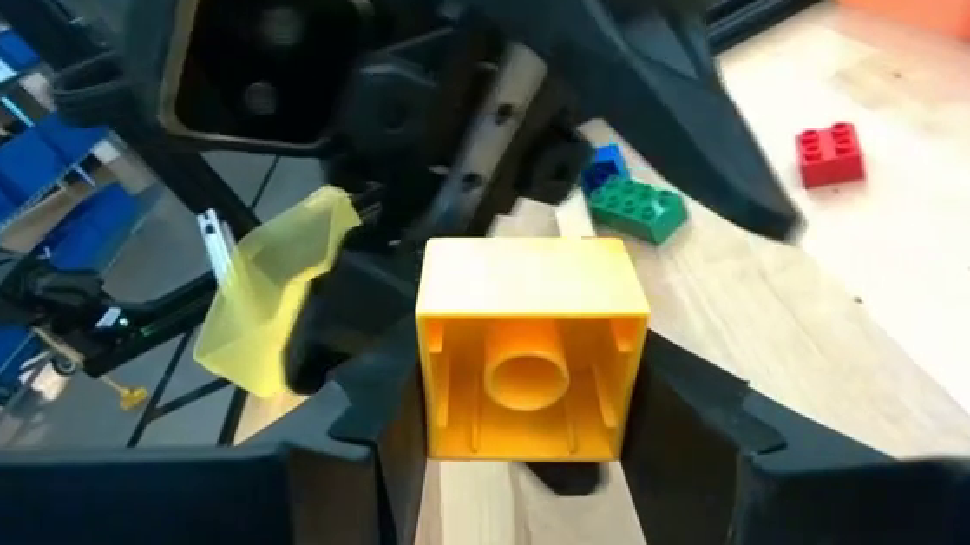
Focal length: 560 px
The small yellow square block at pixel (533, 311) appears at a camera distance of 8cm.
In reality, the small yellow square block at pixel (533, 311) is 3cm wide.
